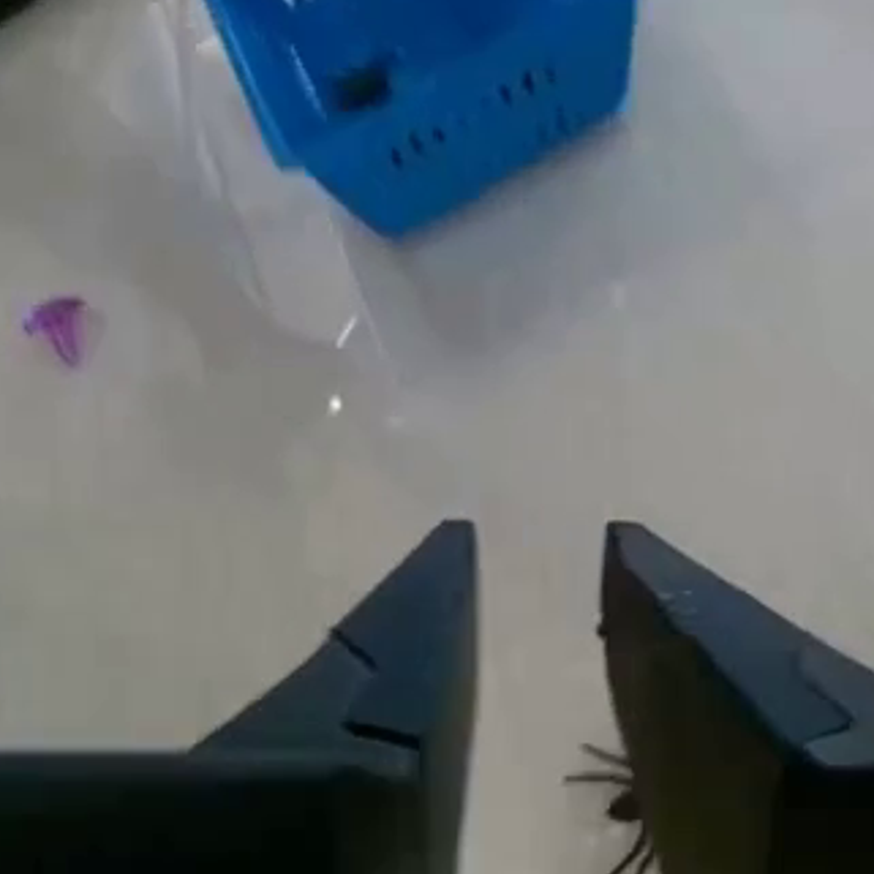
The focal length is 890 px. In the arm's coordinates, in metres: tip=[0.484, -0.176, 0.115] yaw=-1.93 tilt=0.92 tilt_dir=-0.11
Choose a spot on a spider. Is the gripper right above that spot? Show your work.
Spider: pixel (578, 780)
Where the gripper would land: (673, 736)
Gap right in the image ≈ -0.022 m
Gap up in the image ≈ -0.008 m
Image right, in the arm's axes = (cos(yaw), sin(yaw)) = (cos(-1.93), sin(-1.93)) = (-0.352, -0.936)
Image up, in the arm's axes = (-sin(yaw), cos(yaw)) = (0.936, -0.352)
Move = gap right · image right + gap up · image up = -0.022 · (-0.352, -0.936) + (-0.008) · (0.936, -0.352) = (0.000, 0.023) m
Goal = tip + move = (0.484, -0.176) + (0.000, 0.023) = (0.484, -0.153) m
Distance to move = √(0.000² + 0.023²) = 0.023 m
Lined up (within 0.02 m)? 0.023 ≥ 0.02, so no
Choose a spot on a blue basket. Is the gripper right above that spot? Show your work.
Blue basket: pixel (458, 14)
Where the gripper would land: (673, 736)
Gap right in the image ≈ -0.048 m
Gap up in the image ≈ 0.246 m
Image right, in the arm's axes = (cos(yaw), sin(yaw)) = (cos(-1.93), sin(-1.93)) = (-0.352, -0.936)
Image up, in the arm's axes = (-sin(yaw), cos(yaw)) = (0.936, -0.352)
Move = gap right · image right + gap up · image up = -0.048 · (-0.352, -0.936) + 0.246 · (0.936, -0.352) = (0.247, -0.042) m
Goal = tip + move = (0.484, -0.176) + (0.247, -0.042) = (0.731, -0.218) m
Distance to move = √(0.247² + (-0.042)²) = 0.251 m
Lined up (within 0.02 m)? 0.251 ≥ 0.02, so no
